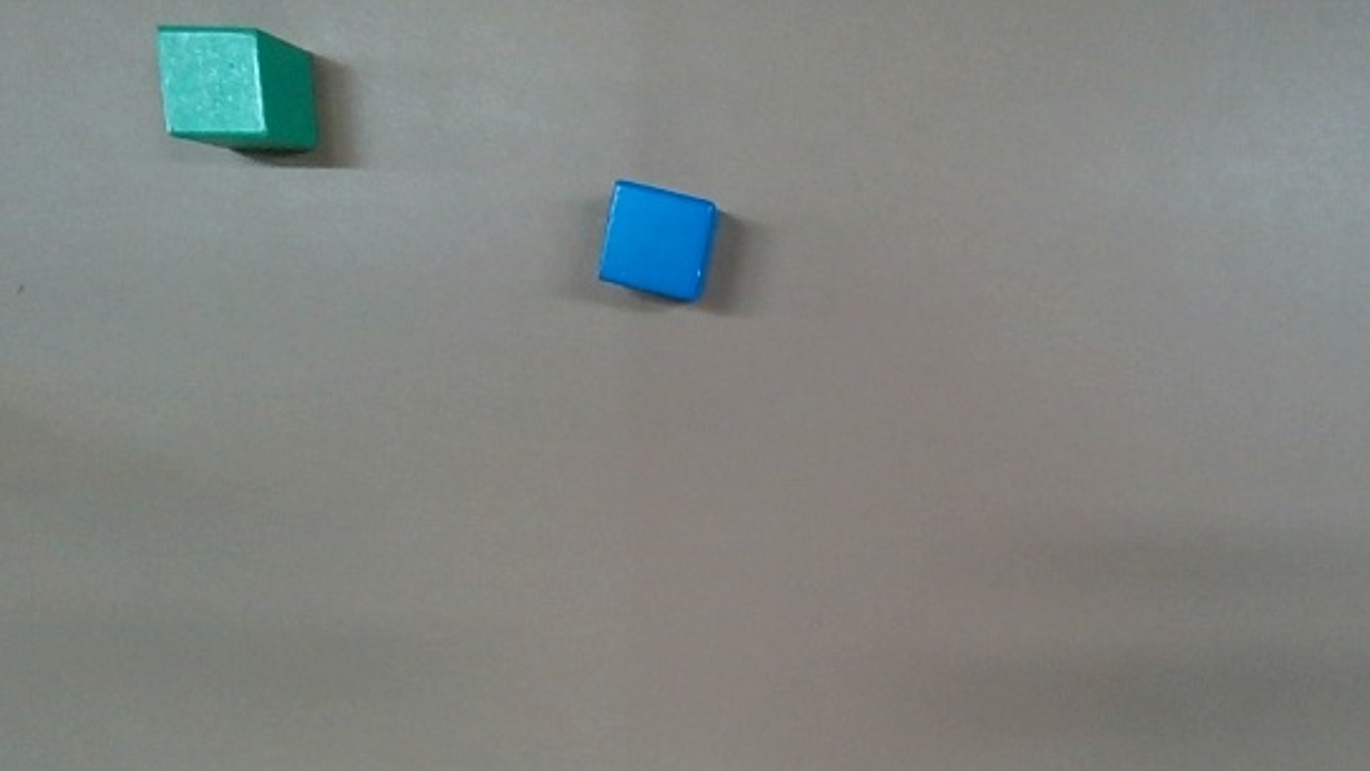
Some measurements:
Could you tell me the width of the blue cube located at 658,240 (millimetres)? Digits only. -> 53
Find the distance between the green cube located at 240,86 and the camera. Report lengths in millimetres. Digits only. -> 464
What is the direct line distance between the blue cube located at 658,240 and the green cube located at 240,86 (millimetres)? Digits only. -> 212
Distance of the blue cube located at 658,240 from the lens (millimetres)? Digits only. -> 481
